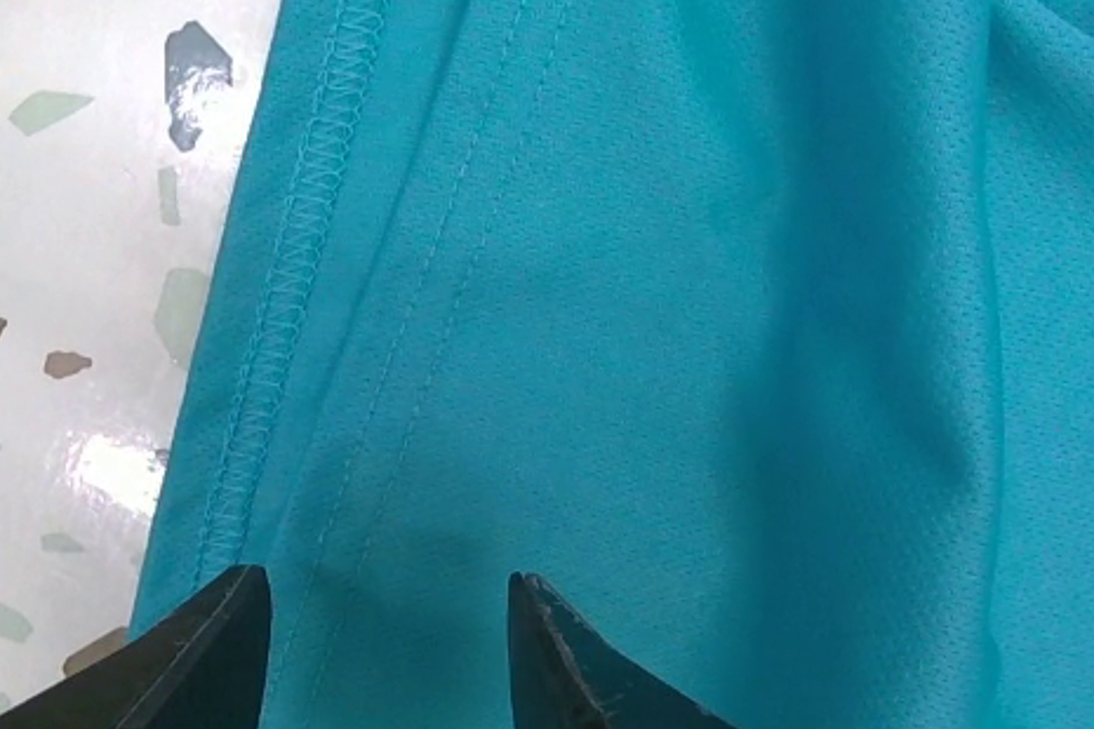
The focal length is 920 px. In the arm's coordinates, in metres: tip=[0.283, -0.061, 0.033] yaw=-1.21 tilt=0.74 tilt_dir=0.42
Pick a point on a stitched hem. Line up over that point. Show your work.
Stitched hem: pixel (356, 31)
Going straight down, the gripper lands at: (395, 563)
Error right in the image ~ -0.006 m
Error up in the image ~ 0.093 m
Image right, in the arm's axes = (cos(yaw), sin(yaw)) = (cos(-1.21), sin(-1.21)) = (0.353, -0.936)
Image up, in the arm's axes = (-sin(yaw), cos(yaw)) = (0.936, 0.353)
Move = error right * image right + error up * image up = -0.006 * (0.353, -0.936) + 0.093 * (0.936, 0.353) = (0.085, 0.038) m
New position = tip + move = (0.283, -0.061) + (0.085, 0.038) = (0.368, -0.023) m
Distance to move = sqrt(0.085**2 + 0.038**2) = 0.093 m
Lined up already (within 0.02 m)? 0.093 >= 0.02, so no
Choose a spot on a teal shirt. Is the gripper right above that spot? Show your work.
Teal shirt: pixel (695, 262)
Going straight down, the gripper lands at: (395, 563)
Error right in the image ~ 0.052 m
Error up in the image ~ 0.055 m
Image right, in the arm's axes = (cos(yaw), sin(yaw)) = (cos(-1.21), sin(-1.21)) = (0.353, -0.936)
Image up, in the arm's axes = (-sin(yaw), cos(yaw)) = (0.936, 0.353)
Move = error right * image right + error up * image up = 0.052 * (0.353, -0.936) + 0.055 * (0.936, 0.353) = (0.070, -0.029) m
New position = tip + move = (0.283, -0.061) + (0.070, -0.029) = (0.353, -0.090) m
Distance to move = sqrt(0.070**2 + (-0.029)**2) = 0.076 m
Lined up (within 0.02 m)? 0.076 >= 0.02, so no
